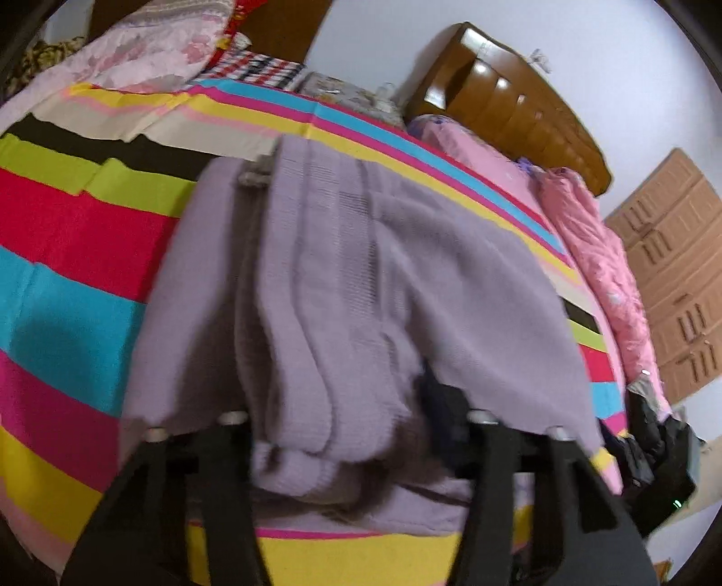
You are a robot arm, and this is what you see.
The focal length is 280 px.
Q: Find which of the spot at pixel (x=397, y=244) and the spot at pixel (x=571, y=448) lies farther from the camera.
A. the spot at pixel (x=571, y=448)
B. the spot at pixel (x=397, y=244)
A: B. the spot at pixel (x=397, y=244)
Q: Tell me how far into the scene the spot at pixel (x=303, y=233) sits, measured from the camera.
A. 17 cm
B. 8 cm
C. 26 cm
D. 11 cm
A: D. 11 cm
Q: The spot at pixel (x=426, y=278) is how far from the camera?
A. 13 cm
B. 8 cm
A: A. 13 cm
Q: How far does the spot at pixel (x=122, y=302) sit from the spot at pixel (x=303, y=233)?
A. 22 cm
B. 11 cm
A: B. 11 cm
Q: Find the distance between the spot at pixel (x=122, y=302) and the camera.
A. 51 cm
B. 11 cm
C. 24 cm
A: B. 11 cm
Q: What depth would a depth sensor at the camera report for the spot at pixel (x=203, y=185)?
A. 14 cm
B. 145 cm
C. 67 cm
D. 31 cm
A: A. 14 cm
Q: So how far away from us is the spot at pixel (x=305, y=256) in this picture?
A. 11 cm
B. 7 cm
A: A. 11 cm
